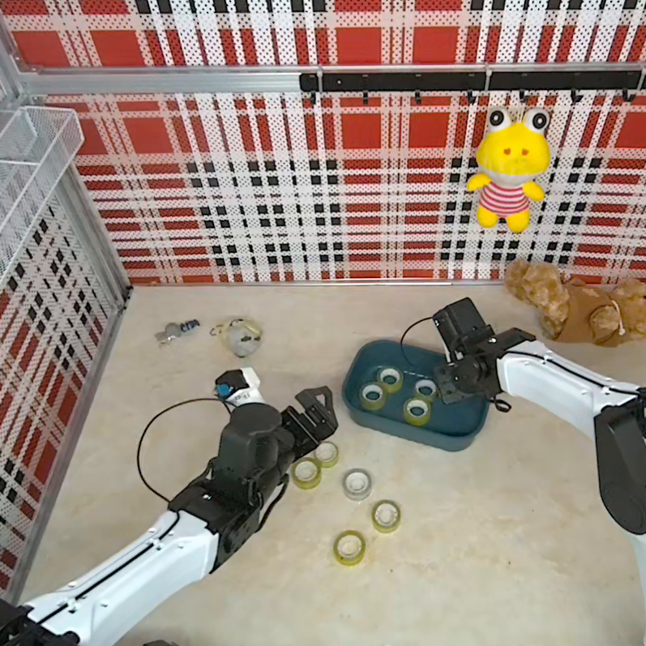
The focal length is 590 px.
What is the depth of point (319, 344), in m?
1.149
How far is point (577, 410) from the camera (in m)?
0.626
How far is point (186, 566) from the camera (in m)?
0.561
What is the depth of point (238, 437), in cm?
62.9
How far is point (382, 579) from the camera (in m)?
0.860
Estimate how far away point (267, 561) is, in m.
0.883
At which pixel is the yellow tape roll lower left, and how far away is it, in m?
(348, 549), 0.890 m
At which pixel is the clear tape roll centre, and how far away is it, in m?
(357, 483), 0.953 m
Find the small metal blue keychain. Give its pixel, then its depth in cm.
(173, 331), 114.5 cm
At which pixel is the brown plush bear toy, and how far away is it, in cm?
(567, 312), 107.9 cm
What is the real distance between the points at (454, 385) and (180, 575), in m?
0.494
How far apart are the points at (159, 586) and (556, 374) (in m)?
0.455
